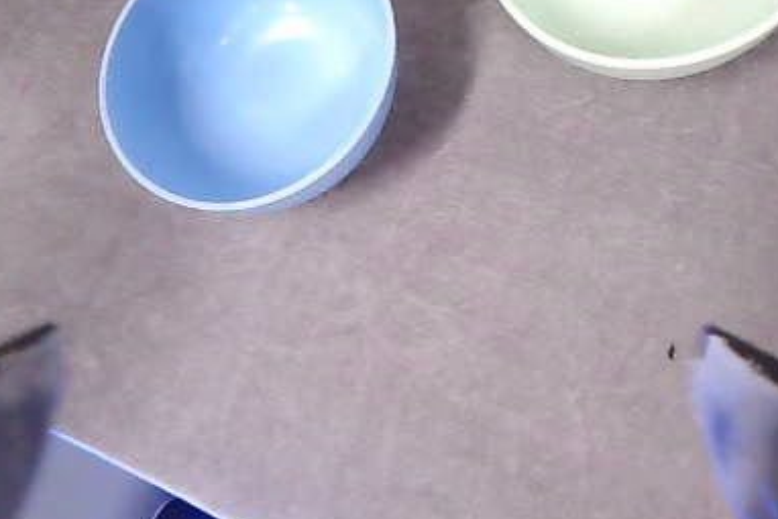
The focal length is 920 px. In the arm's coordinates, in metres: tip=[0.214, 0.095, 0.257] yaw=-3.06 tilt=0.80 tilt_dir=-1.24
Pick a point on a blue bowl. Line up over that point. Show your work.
Blue bowl: pixel (247, 74)
Going straight down, the gripper lands at: (534, 480)
Gap right in the image ≈ -0.128 m
Gap up in the image ≈ 0.189 m
Image right, in the arm's axes = (cos(yaw), sin(yaw)) = (cos(-3.06), sin(-3.06)) = (-0.997, -0.082)
Image up, in the arm's axes = (-sin(yaw), cos(yaw)) = (0.082, -0.997)
Move = gap right · image right + gap up · image up = -0.128 · (-0.997, -0.082) + 0.189 · (0.082, -0.997) = (0.143, -0.178) m
New position = tip + move = (0.214, 0.095) + (0.143, -0.178) = (0.357, -0.083) m
Length of the move = √(0.143² + (-0.178)²) = 0.228 m
Lined up before the move (within 0.02 m)? 0.228 ≥ 0.02, so no
